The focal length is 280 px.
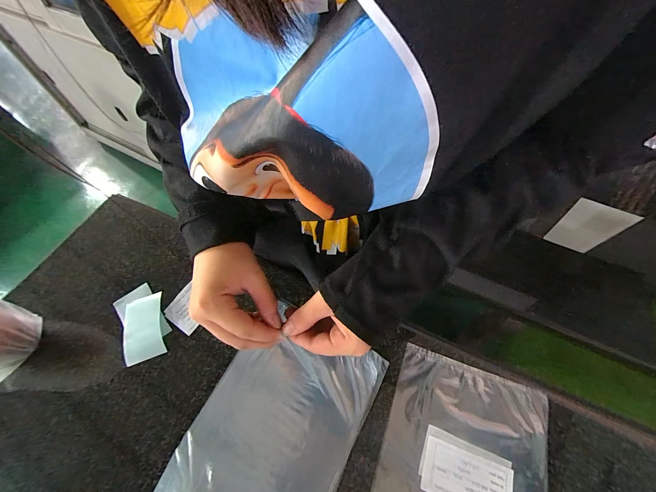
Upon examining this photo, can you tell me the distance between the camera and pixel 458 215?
0.694 ft

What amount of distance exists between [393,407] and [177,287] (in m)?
0.391

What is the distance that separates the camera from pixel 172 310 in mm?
448

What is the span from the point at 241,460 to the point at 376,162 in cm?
40.2

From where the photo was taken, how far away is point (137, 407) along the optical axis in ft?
1.264

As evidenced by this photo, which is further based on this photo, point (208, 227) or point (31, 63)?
point (31, 63)

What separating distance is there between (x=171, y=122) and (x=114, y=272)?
1.197 ft

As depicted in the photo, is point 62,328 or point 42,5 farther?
point 42,5

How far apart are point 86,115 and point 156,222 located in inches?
46.52

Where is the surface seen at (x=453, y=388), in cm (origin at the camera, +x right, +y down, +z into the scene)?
(17.7, 20.2, 39.0)

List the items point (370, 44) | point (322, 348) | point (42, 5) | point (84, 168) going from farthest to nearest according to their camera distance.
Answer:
1. point (84, 168)
2. point (42, 5)
3. point (322, 348)
4. point (370, 44)

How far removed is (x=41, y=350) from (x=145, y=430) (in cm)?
22.2

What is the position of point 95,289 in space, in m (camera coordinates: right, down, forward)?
(-0.396, 0.073, 0.470)

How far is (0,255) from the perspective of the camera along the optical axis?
3.557 feet

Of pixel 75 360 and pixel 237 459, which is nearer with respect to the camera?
pixel 237 459

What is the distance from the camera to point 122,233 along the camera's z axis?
53.1 centimetres

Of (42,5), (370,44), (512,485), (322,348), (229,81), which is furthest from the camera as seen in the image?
(42,5)

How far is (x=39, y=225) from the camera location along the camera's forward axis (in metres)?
1.295

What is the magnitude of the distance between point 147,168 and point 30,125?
99.5 cm

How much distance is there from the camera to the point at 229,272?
0.226 meters

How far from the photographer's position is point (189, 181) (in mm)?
254

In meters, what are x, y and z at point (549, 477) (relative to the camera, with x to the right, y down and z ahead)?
(0.276, 0.288, 0.343)

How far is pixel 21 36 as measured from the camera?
1.232 meters
